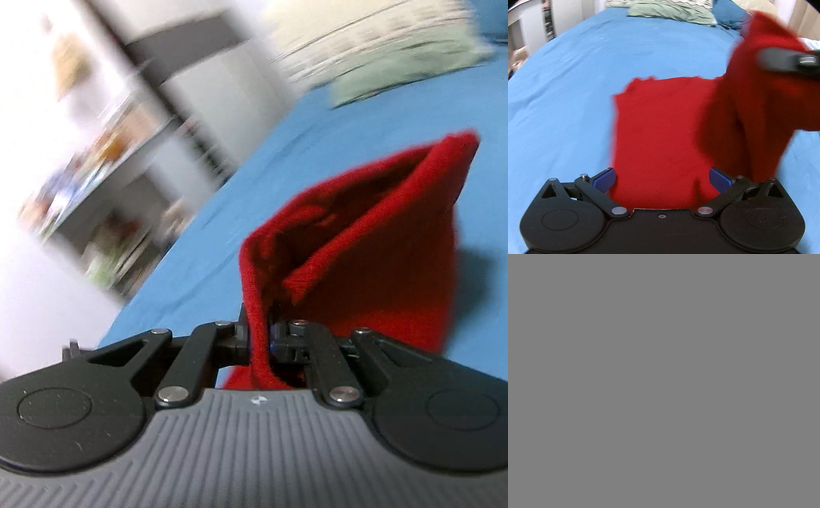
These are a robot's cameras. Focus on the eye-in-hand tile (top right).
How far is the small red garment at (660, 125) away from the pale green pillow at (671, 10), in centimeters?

98.3 centimeters

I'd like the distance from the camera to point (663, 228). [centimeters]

5.1 centimeters

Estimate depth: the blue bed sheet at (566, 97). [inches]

9.3 inches

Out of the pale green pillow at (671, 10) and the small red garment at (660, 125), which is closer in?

the small red garment

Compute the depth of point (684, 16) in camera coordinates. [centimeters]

74.2 centimeters

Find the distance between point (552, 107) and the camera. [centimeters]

21.8 centimeters

